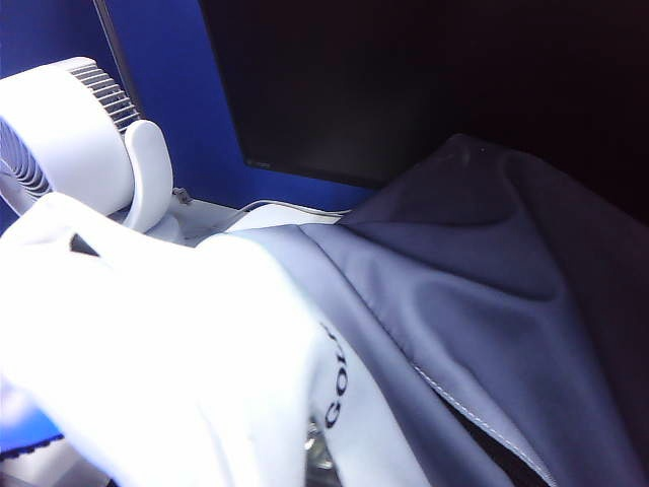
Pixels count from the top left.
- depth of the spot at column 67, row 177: 54.3 centimetres
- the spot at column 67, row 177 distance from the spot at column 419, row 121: 41.4 centimetres
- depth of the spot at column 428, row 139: 39.0 centimetres
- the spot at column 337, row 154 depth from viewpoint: 46.0 centimetres
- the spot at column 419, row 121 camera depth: 38.5 centimetres
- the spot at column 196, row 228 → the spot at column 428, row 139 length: 54.8 centimetres
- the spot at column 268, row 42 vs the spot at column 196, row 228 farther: the spot at column 196, row 228
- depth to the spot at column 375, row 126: 41.2 centimetres
